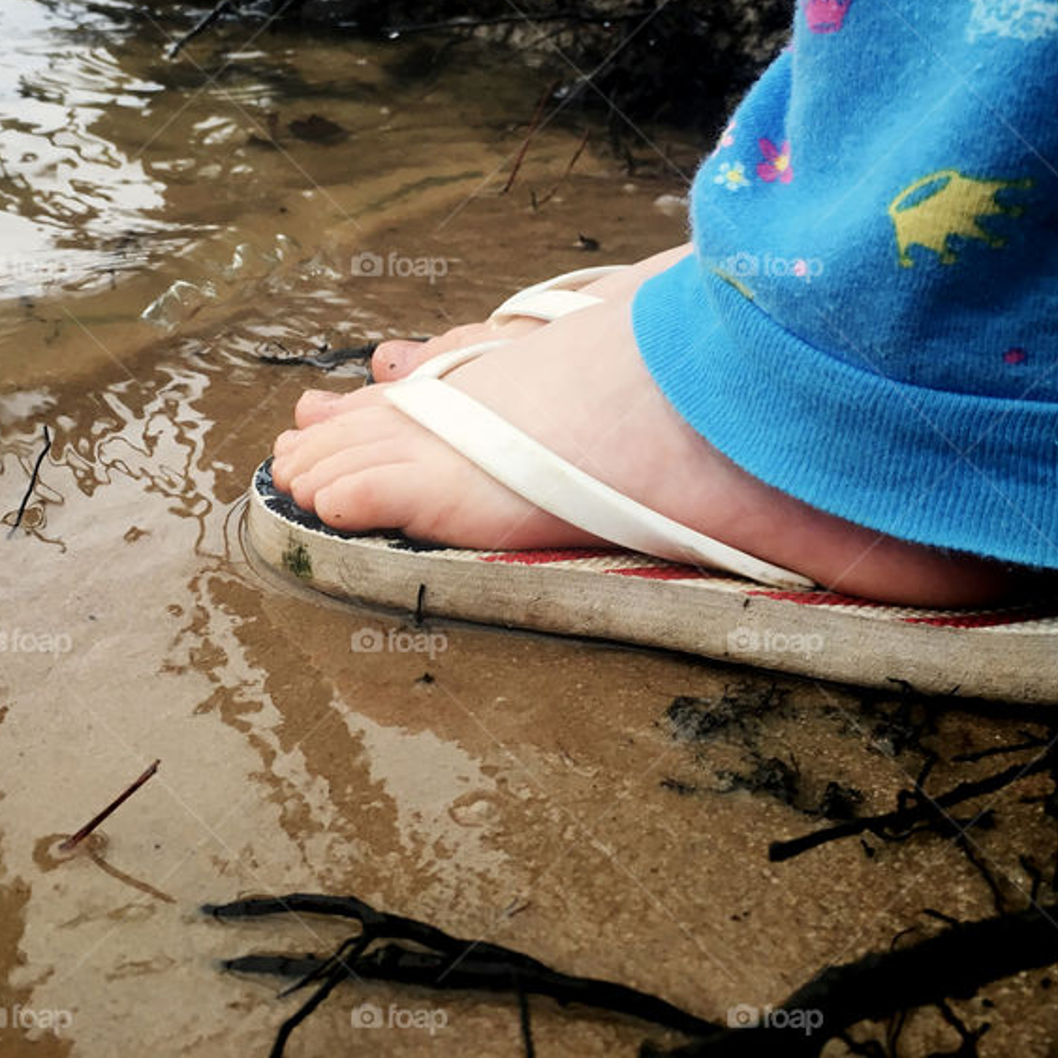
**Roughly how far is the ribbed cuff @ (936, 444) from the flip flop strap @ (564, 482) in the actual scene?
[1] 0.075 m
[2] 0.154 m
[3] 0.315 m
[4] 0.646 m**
1

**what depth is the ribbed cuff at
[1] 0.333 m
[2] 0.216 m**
1

